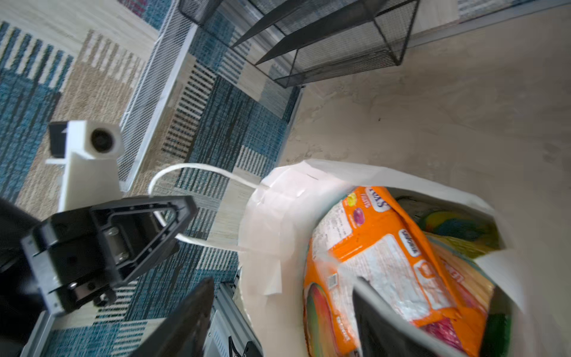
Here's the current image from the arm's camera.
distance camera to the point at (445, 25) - 390 mm
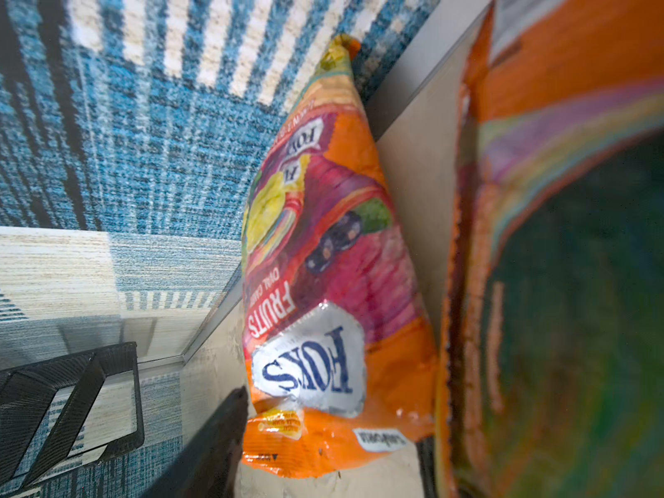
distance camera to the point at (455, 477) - 64 mm
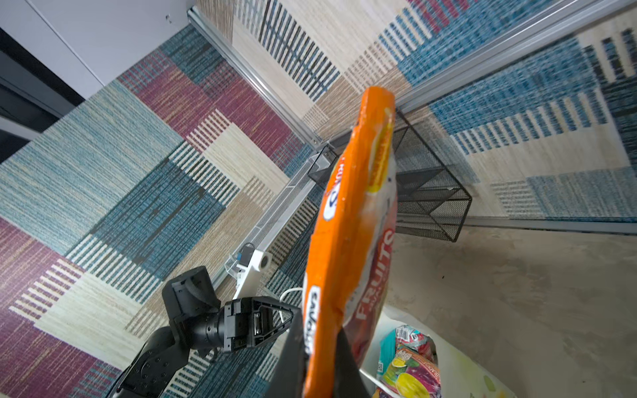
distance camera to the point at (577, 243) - 417 mm
